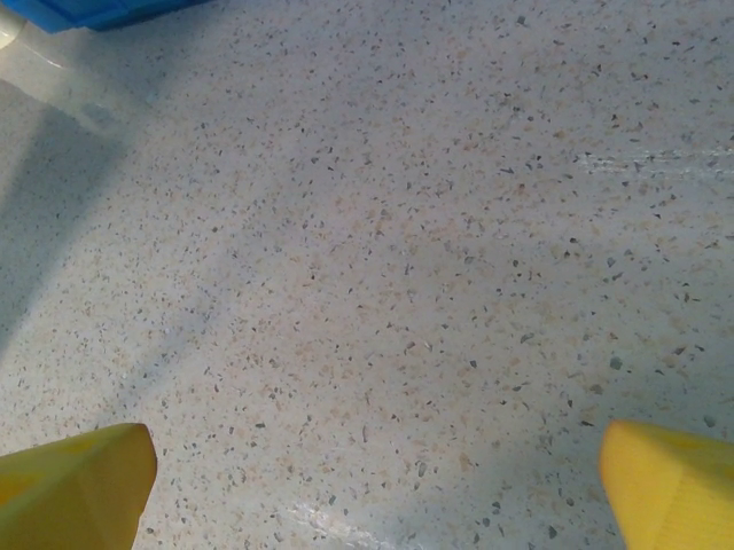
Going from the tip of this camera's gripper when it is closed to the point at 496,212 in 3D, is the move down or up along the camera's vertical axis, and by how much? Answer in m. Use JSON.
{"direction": "up", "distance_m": 0.061}

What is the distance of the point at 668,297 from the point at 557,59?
0.333ft

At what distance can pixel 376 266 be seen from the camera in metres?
0.194

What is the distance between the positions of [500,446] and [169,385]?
175mm

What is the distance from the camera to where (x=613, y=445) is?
8.9 centimetres

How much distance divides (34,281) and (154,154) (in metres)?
0.143

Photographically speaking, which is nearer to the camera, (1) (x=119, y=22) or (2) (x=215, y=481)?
(2) (x=215, y=481)

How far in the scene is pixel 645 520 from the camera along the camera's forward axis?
0.262ft

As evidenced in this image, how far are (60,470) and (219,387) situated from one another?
6.17 inches

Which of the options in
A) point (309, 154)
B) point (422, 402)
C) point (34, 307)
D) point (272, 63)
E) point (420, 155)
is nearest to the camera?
point (422, 402)

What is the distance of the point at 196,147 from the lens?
275 mm

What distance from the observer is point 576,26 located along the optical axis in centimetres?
17.5

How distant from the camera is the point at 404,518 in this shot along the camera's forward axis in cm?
16.5

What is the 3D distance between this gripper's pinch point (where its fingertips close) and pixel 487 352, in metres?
0.083

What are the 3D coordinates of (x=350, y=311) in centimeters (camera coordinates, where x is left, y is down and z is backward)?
(0.8, 1.4, -19.6)

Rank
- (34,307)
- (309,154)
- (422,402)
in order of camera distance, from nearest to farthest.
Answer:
1. (422,402)
2. (309,154)
3. (34,307)

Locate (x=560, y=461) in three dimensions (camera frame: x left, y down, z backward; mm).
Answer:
(-62, 59, -145)

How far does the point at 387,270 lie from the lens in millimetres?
192

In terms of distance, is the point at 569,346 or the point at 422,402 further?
the point at 422,402

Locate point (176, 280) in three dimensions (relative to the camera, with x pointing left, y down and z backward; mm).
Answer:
(110, 0, -256)

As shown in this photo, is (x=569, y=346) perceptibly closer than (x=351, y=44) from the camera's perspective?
Yes

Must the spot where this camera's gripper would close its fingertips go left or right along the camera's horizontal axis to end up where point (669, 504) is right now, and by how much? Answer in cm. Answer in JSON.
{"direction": "right", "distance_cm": 4.8}

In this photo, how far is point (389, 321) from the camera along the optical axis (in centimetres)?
18.6

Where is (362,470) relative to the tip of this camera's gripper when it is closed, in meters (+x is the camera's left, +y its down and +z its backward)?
(0.004, 0.041, -0.084)

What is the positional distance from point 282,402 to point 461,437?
0.083 metres

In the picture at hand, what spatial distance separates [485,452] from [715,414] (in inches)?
2.72

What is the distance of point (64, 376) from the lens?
0.944ft
